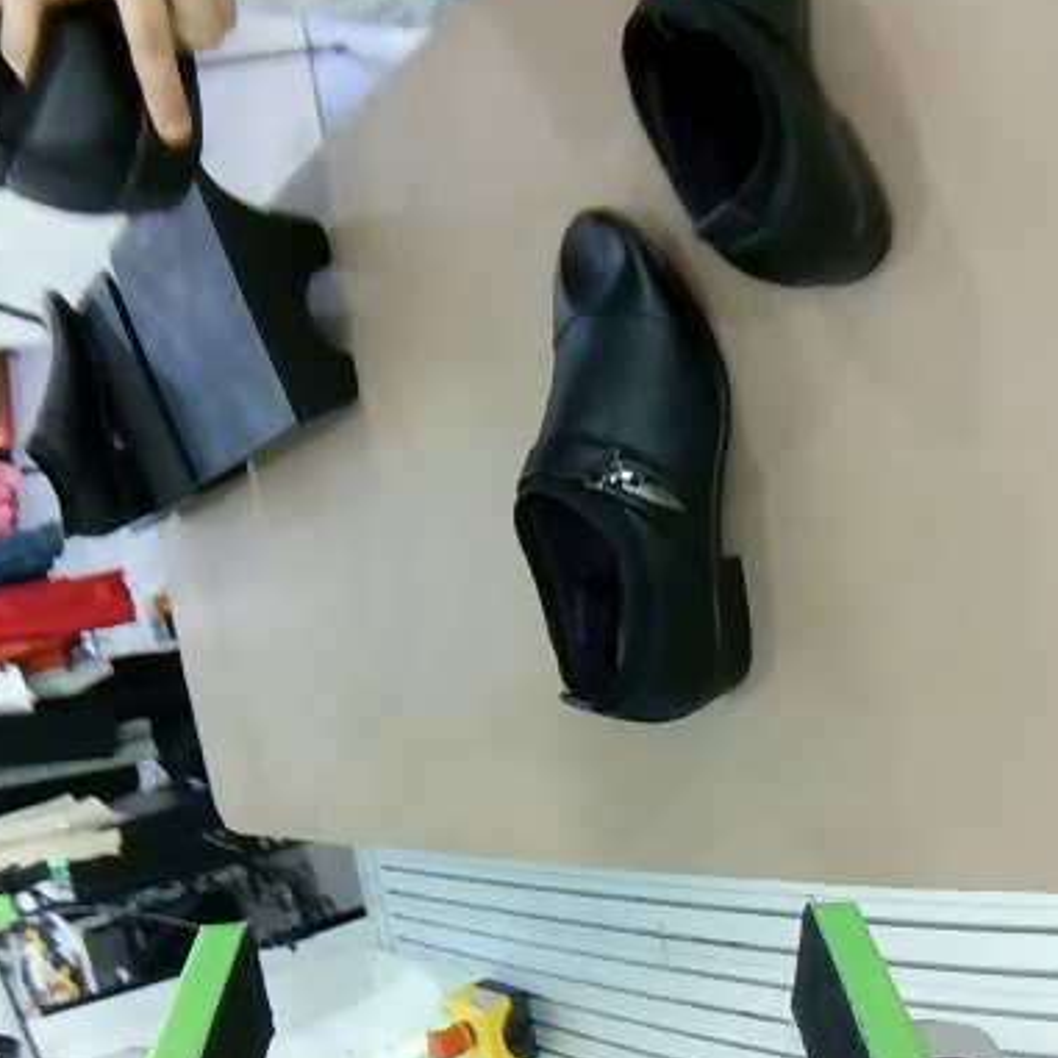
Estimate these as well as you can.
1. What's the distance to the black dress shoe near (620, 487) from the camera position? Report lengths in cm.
about 47.2 centimetres
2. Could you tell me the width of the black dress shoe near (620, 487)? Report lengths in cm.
about 10.2 centimetres
